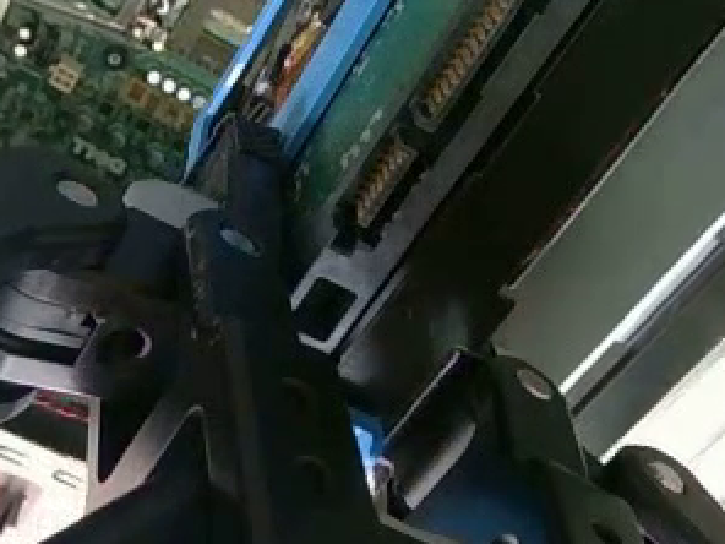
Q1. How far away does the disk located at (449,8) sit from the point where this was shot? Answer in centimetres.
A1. 12.3 centimetres

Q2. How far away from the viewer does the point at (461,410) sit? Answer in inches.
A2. 5.0 inches

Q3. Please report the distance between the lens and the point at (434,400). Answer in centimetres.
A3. 12.9 centimetres

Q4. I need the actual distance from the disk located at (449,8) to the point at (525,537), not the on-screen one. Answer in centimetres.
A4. 6.4 centimetres

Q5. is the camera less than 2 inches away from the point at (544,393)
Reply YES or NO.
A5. NO

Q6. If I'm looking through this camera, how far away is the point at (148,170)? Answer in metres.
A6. 0.441 metres

